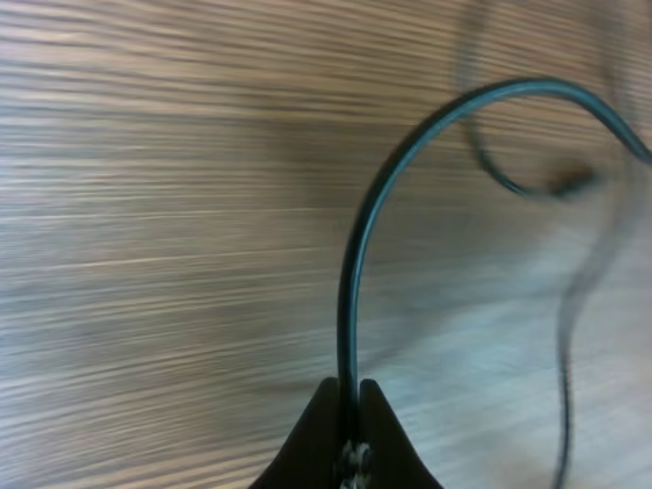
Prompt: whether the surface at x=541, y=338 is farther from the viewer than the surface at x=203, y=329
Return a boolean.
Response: true

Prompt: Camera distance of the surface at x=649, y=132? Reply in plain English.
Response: The distance from the camera to the surface at x=649, y=132 is 0.232 metres.

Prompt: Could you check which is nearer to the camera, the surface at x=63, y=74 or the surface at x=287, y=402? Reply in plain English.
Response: Looking at the surface at x=63, y=74 and the surface at x=287, y=402, the camera sits closer to the surface at x=63, y=74.

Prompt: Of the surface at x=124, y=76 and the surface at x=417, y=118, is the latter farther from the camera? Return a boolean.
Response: true

